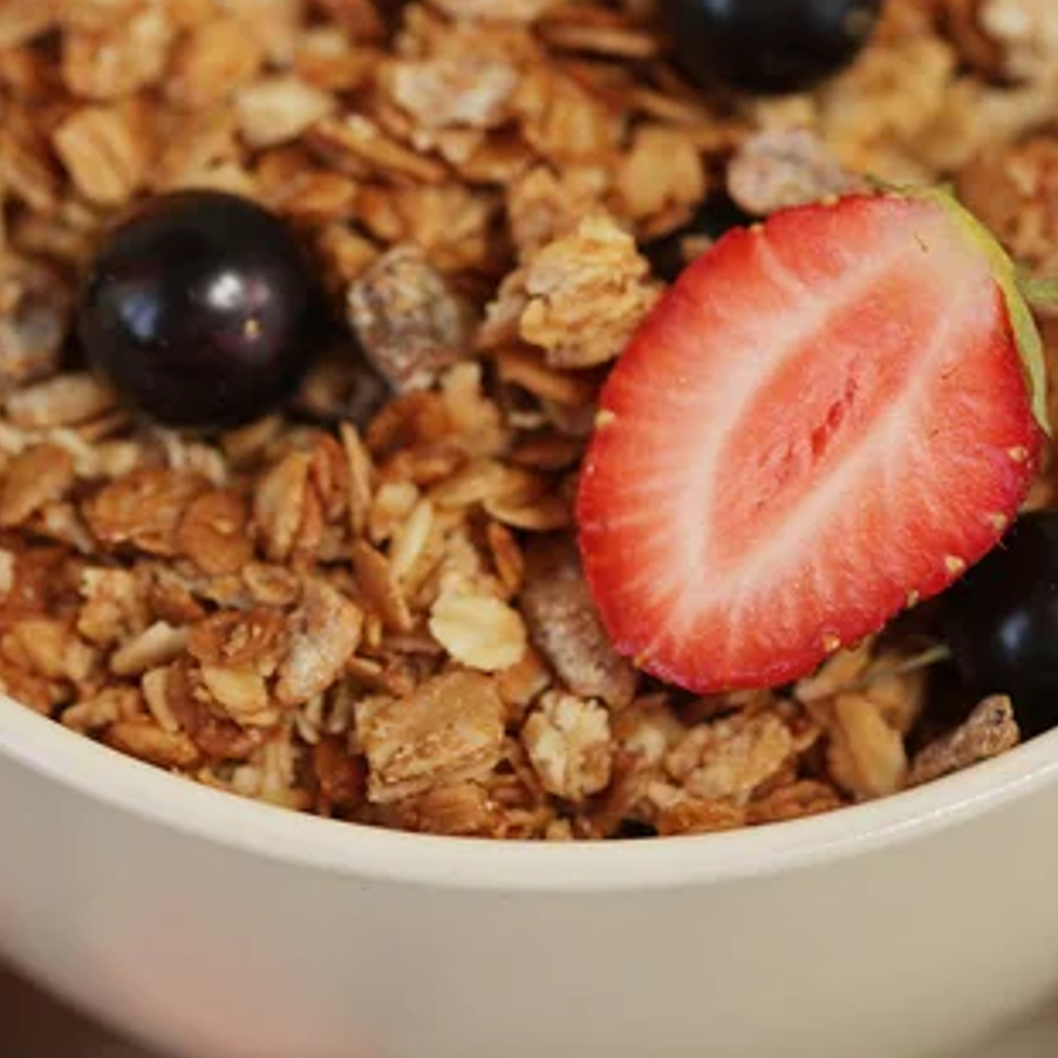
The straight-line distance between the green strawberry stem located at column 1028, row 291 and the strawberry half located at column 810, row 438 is 1.2 centimetres.
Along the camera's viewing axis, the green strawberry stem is 18.0 centimetres out.
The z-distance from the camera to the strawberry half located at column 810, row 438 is 18.0 centimetres.
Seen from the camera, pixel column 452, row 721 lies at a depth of 17.8 centimetres.
